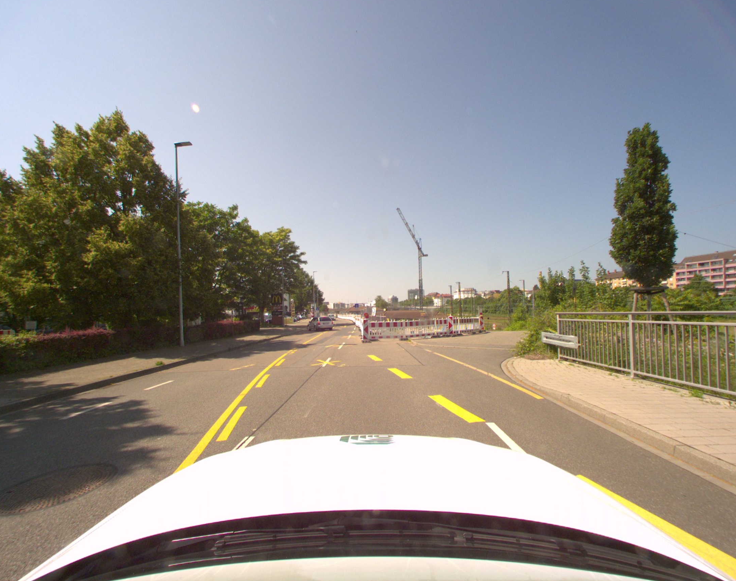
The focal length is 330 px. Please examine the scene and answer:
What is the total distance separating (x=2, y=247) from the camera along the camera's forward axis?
45.1 feet

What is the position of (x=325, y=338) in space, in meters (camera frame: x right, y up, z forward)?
(-2.75, -3.06, 20.84)

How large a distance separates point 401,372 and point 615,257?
6.72m

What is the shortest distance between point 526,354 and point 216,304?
29575mm

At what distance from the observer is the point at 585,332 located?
8079 mm

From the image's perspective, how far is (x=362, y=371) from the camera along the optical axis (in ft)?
27.1

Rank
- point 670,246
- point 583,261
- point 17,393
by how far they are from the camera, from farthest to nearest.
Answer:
1. point 583,261
2. point 670,246
3. point 17,393

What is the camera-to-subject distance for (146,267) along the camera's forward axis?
46.1 feet

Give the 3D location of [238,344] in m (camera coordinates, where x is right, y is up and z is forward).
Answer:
(-6.96, -2.89, 17.25)

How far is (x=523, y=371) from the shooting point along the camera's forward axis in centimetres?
759

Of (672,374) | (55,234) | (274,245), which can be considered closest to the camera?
(672,374)

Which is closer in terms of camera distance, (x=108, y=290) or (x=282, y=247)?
(x=108, y=290)

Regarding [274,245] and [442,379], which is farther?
[274,245]

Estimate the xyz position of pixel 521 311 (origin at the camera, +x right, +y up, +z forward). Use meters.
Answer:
(19.28, -2.65, 41.68)

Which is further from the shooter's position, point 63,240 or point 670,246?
point 63,240

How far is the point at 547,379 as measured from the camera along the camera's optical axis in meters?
6.70

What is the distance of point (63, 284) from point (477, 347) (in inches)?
656

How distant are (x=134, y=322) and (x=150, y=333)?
148cm

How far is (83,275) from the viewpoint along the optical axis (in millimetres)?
12566

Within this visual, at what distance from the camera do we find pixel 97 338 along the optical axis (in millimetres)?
11345

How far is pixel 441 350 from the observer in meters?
12.6

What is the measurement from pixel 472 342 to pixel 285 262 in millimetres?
34307

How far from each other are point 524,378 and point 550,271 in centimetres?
2572
